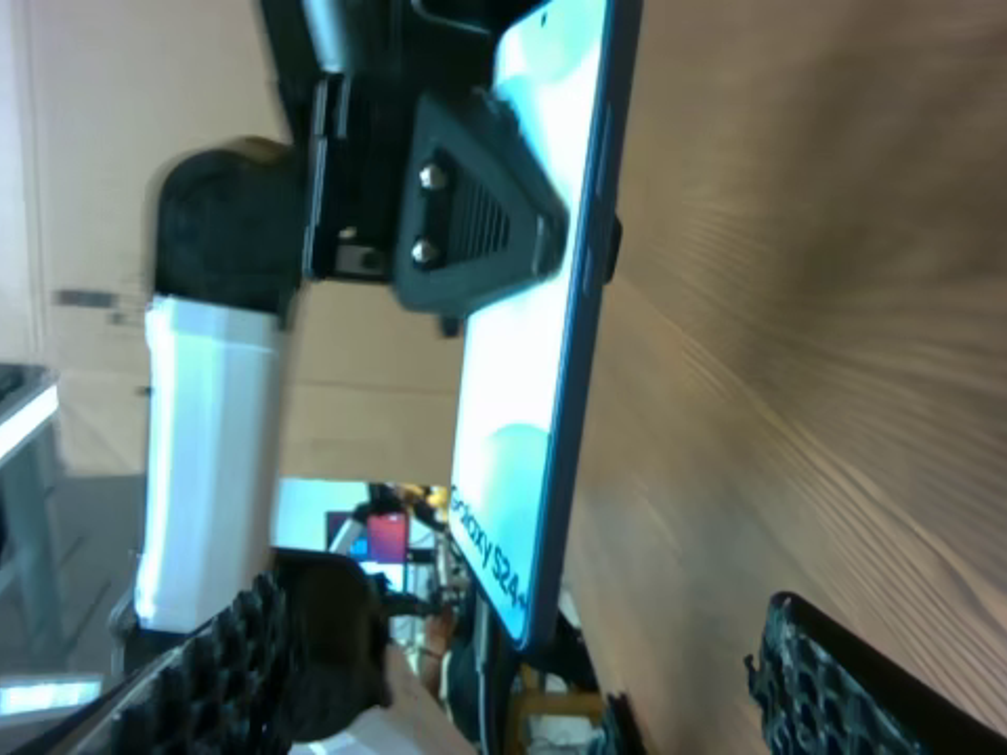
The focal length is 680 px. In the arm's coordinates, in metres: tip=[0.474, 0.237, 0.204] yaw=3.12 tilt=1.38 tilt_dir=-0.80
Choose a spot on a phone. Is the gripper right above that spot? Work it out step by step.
Phone: at (569, 49)
Spot straight below the gripper: right of the picture
Gap right in the picture ≈ -0.015 m
Gap up in the picture ≈ 0.119 m
Picture right, in the arm's axes = (cos(yaw), sin(yaw)) = (cos(3.12), sin(3.12)) = (-1.000, 0.022)
Picture up, in the arm's axes = (-sin(yaw), cos(yaw)) = (-0.022, -1.000)
Move = gap right × picture right + gap up × picture up = -0.015 × (-1.000, 0.022) + 0.119 × (-0.022, -1.000) = (0.012, -0.119) m
Target = tip + move = (0.474, 0.237) + (0.012, -0.119) = (0.486, 0.118) m
Length of the move = √(0.012² + (-0.119)²) = 0.120 m
Lined up (within 0.02 m)? 0.120 ≥ 0.02, so no
